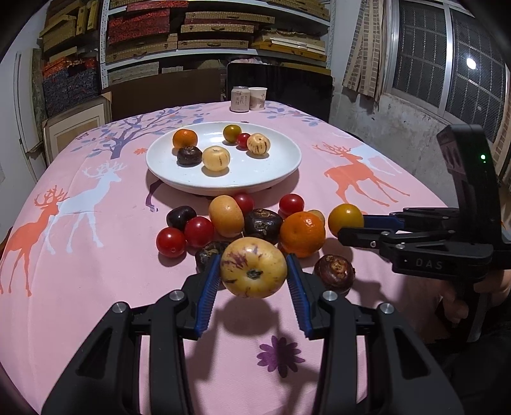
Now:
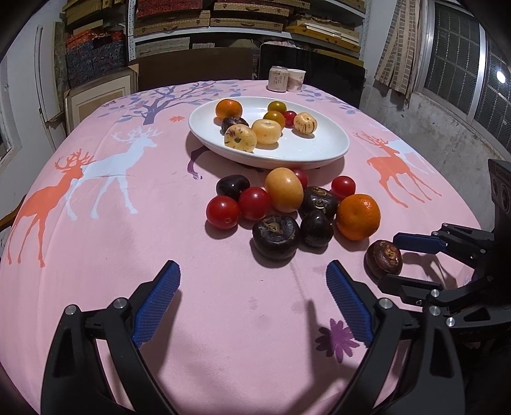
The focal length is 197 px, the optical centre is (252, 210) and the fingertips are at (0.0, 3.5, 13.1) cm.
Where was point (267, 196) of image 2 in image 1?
[209, 224]
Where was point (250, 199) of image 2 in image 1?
[193, 229]
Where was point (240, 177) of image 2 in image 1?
[186, 208]
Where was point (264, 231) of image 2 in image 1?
[204, 258]
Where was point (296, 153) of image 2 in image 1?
[251, 175]
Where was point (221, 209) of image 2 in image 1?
[168, 240]
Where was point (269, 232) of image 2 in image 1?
[208, 258]
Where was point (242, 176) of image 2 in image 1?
[189, 207]
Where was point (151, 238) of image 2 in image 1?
[114, 268]
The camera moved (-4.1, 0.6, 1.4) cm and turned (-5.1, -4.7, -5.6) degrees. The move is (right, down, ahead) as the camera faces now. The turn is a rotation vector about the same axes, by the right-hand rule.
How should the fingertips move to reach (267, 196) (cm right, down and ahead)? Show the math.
In image 1: (209, 224)
Lens distortion: small
Without the rotation = (209, 224) rotated by (5.1, 4.7, 5.6) degrees = (225, 203)
Parallax in x = 225 - 267 = -42 px
Pixels from centre = 225 - 252 = -27 px
Depth = (focal length · move right - pixels from centre · move ahead) / parallax = (197 · (-4.1) - (-27) · 1.4) / (-42) = (-807.7 - (-37.8)) / (-42) = -769.9 / (-42) = 18.3 cm
Right of the camera = (x - centre x) · depth / focal length = (267 - 252) · 18.3 / 197 = 1.4 cm
Down from the camera = (y - centre y) · depth / focal length = (196 - 210) · 18.3 / 197 = -1.3 cm
Offset = (right, down, depth) - fingertips = (1.4, -1.3, 18.3) - (0.0, 3.5, 13.1) = (1.4, -4.8, 5.2) cm
Between the fingers? no
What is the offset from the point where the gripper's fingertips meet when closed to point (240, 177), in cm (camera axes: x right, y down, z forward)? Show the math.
In image 1: (186, 208)
Lens distortion: too large to triangulate
Depth ≈ 19.3 cm
Right of the camera = (x - centre x) · depth / focal length = (240 - 252) · 19.3 / 197 = -1.2 cm
Down from the camera = (y - centre y) · depth / focal length = (177 - 210) · 19.3 / 197 = -3.2 cm
Offset = (right, down, depth) - fingertips = (-1.2, -3.2, 19.3) - (0.0, 3.5, 13.1) = (-1.2, -6.7, 6.2) cm
Between the fingers? no
